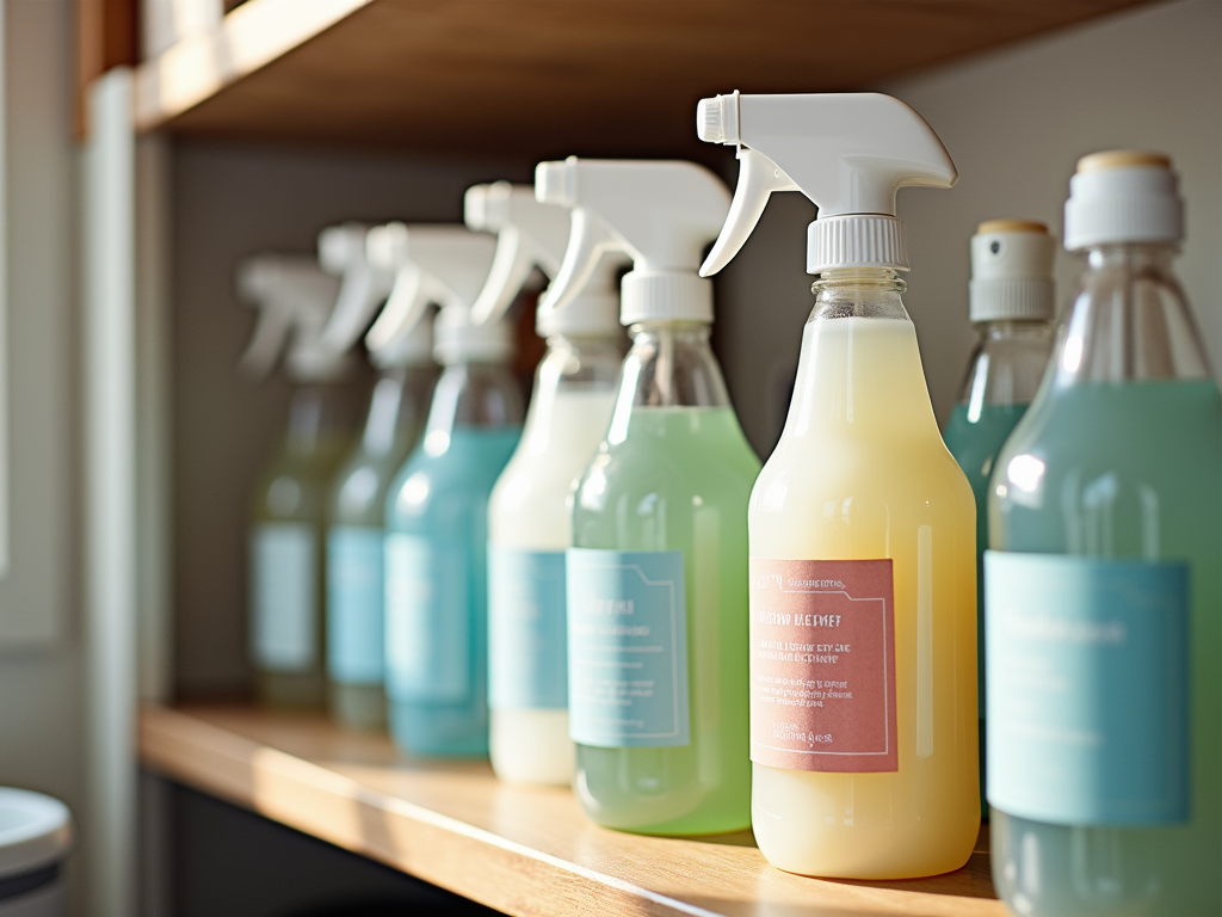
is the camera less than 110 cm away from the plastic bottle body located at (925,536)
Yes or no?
yes
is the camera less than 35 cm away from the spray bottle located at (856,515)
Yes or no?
no
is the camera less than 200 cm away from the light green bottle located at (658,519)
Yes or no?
yes
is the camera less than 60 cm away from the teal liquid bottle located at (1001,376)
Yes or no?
no
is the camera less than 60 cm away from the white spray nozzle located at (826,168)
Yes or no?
no
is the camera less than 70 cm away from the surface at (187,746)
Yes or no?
no
